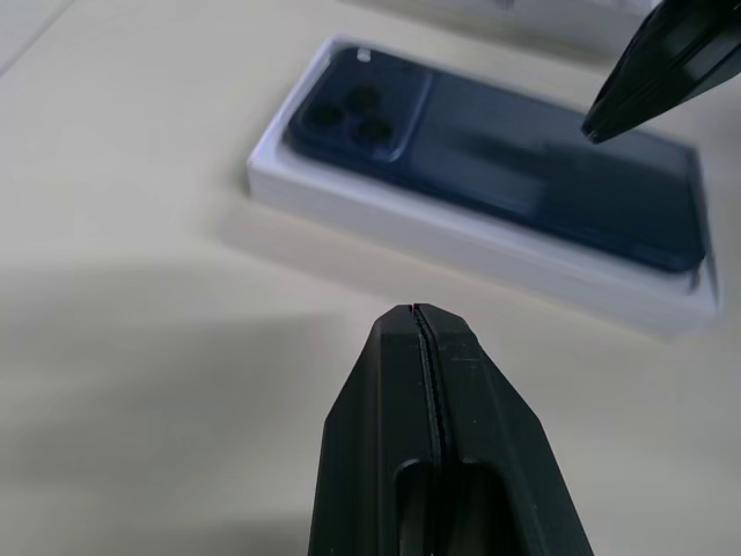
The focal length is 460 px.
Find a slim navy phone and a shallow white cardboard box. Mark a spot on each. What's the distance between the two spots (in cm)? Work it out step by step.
Slim navy phone: pixel (498, 162), depth ≈ 16.4 cm
Shallow white cardboard box: pixel (463, 238), depth ≈ 15.4 cm
Difference across the image ≈ 3.1 cm
Depth difference = 16.4 - 15.4 = 1.0 cm
Straight-line distance = √(difference across the image² + depth difference²) = √(3.1² + 1.0²) = 3.3 cm
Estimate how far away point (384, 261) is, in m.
0.155
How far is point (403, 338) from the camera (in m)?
0.074
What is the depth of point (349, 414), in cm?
6.6
